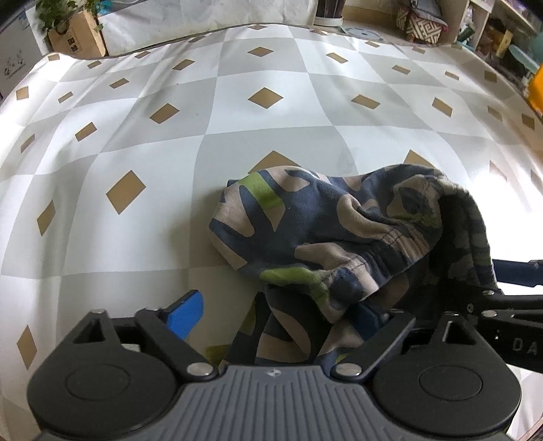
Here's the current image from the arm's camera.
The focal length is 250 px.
From this vantage point, how far off is the crumpled garment located at [305, 217]?

16.8 cm

Does the table located at [142, 237] lie beyond 40 cm of the camera? Reply YES or NO.

NO

Pixel [333, 137] is how far from the camera?

28.4 cm

Compute the depth of pixel [450, 286] in camera coordinates.

13.2 cm

please estimate depth for pixel [294, 186]

18.6 cm

Give me the range from the camera to pixel [150, 302].

19.3 cm

Please verify whether the lens is less than 20 cm from pixel [294, 106]. Reply YES or NO.

NO

what depth is pixel [168, 114] at

35.3 cm

